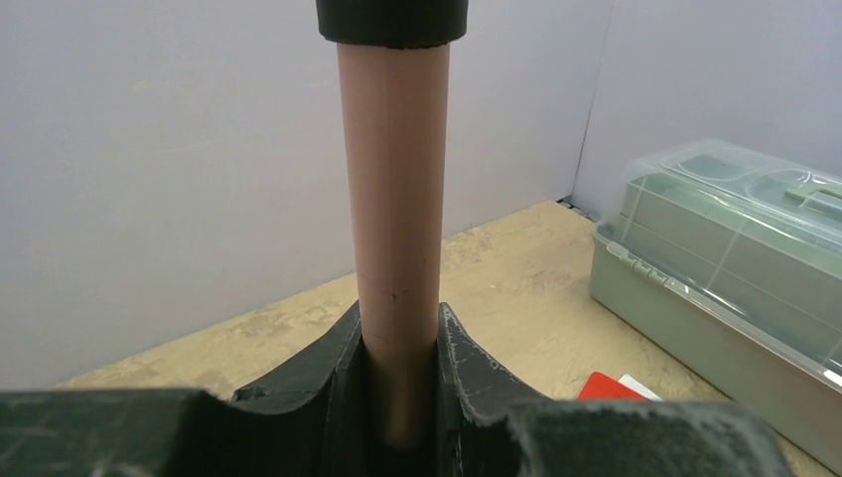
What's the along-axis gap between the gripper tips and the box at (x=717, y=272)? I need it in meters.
0.194 m
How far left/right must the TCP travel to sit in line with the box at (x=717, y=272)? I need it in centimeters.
Right: 31.5 cm
